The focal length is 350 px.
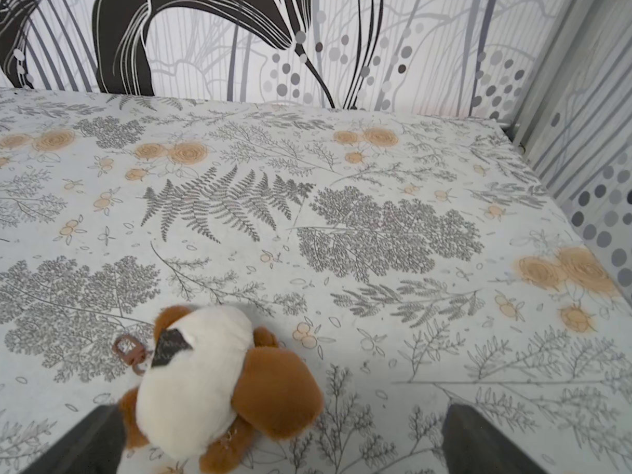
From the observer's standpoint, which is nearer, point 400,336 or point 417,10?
point 400,336

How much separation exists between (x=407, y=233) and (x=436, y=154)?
13.2cm

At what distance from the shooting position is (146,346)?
209mm

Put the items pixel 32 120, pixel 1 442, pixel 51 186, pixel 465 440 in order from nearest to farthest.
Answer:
pixel 465 440 < pixel 1 442 < pixel 51 186 < pixel 32 120

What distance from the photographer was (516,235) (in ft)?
1.028

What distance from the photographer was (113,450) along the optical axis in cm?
8.8

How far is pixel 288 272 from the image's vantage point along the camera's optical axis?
26.0cm

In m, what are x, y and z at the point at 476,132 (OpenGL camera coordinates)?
(0.189, 0.117, -0.433)

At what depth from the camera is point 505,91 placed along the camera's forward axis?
0.454 m

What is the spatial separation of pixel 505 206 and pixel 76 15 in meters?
0.507

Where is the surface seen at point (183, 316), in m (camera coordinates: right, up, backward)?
(-0.082, -0.045, -0.208)

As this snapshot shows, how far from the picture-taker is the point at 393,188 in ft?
1.124

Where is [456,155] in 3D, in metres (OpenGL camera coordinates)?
(0.149, 0.083, -0.392)

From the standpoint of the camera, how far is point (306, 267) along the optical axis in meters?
0.265

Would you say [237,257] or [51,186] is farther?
[51,186]

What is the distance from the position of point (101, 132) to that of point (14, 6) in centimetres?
18.5

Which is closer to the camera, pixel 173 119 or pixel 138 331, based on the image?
pixel 138 331

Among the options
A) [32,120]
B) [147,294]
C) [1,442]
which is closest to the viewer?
[1,442]

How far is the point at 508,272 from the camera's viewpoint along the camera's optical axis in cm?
28.3

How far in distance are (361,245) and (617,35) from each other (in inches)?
13.31

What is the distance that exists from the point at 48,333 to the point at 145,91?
0.335 meters

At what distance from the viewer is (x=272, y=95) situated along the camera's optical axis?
17.52 inches

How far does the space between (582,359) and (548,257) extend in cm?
8.4
